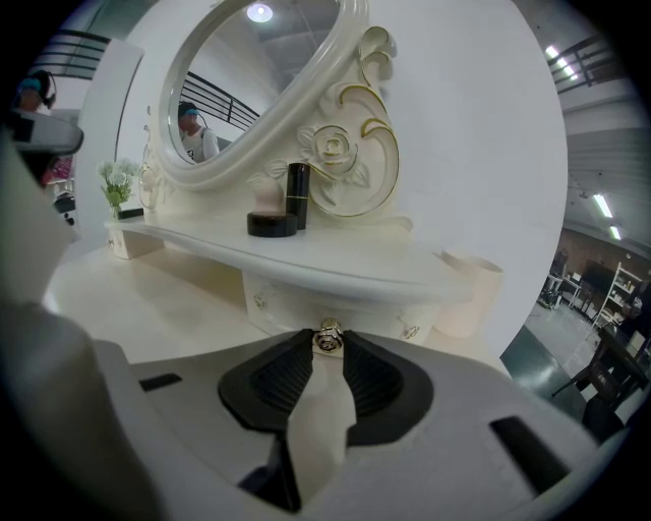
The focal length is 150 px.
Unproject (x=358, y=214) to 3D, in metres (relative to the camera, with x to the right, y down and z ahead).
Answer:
(0.041, -0.056, 0.192)

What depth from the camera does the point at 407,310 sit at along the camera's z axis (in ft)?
0.36

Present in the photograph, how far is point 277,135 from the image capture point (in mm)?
171

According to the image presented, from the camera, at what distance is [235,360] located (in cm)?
6.1

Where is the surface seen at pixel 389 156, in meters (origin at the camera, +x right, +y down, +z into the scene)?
(0.077, -0.124, 0.161)

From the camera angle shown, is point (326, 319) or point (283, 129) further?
point (283, 129)

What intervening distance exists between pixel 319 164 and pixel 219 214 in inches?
7.97

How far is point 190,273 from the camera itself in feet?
0.69

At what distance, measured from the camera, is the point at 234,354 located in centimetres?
6.6

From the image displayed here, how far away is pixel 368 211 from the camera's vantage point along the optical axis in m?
0.19

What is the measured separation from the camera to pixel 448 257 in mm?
147

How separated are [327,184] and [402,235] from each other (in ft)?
0.40

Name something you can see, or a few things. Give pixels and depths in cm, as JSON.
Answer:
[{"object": "cream wooden drawer", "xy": [381, 319], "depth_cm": 11.2}]

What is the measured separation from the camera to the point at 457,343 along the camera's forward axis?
12.7 centimetres

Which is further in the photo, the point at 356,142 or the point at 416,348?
the point at 356,142

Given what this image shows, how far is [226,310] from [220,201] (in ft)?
0.63

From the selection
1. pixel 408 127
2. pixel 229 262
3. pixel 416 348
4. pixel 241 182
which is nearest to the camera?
pixel 416 348

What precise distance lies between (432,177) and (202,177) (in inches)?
14.31
